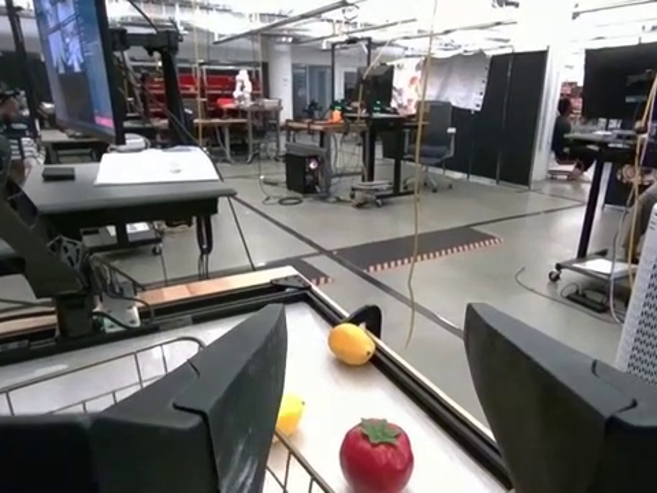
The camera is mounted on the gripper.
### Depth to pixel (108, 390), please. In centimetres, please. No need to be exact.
58 centimetres

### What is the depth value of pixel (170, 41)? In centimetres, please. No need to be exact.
134 centimetres

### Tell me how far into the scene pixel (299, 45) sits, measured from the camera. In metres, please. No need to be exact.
5.60 metres

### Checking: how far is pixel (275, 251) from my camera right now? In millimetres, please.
3616 millimetres

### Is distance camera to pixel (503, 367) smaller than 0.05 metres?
no

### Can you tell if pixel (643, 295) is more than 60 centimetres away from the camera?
yes

